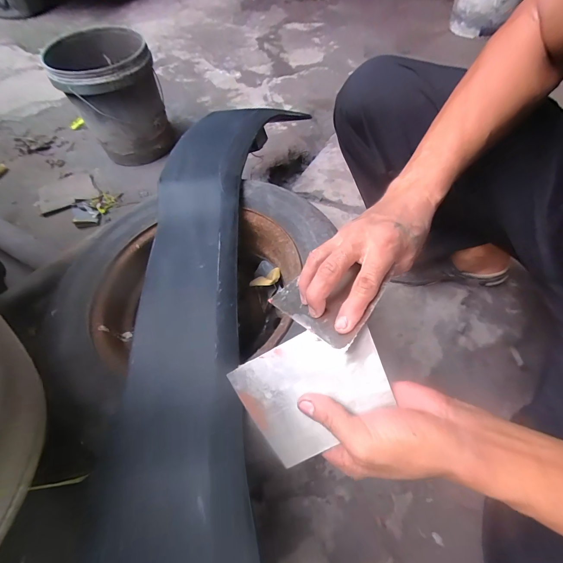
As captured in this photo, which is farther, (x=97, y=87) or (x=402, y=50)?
(x=402, y=50)

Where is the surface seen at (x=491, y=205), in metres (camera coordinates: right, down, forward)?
(0.322, -0.116, 0.452)

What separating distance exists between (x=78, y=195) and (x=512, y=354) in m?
1.278

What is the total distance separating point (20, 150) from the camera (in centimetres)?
114.0

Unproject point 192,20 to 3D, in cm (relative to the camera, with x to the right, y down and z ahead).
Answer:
(-46.9, -137.4, 154.7)

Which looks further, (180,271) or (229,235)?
(229,235)

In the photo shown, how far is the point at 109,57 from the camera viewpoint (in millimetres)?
1006

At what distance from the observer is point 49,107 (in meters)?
1.247

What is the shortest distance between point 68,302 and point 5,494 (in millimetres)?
342

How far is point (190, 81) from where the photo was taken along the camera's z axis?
1.282m

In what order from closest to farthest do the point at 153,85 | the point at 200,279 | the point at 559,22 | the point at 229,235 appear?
the point at 559,22, the point at 200,279, the point at 229,235, the point at 153,85

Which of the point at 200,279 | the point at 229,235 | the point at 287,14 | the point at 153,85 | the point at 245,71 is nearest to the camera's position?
the point at 200,279

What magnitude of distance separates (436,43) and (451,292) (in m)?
1.258

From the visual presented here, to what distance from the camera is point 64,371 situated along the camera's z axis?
476 millimetres

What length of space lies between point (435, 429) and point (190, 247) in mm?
467

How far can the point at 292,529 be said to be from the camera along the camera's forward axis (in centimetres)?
47.7

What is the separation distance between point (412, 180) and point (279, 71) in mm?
1261

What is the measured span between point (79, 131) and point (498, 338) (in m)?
1.516

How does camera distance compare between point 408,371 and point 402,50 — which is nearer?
point 408,371

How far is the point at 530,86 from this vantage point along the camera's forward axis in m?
0.294

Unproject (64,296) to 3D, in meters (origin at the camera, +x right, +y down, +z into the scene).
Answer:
(-0.410, 0.029, 0.557)

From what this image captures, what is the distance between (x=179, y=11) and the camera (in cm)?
161.0

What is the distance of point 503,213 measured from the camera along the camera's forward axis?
44.7 centimetres
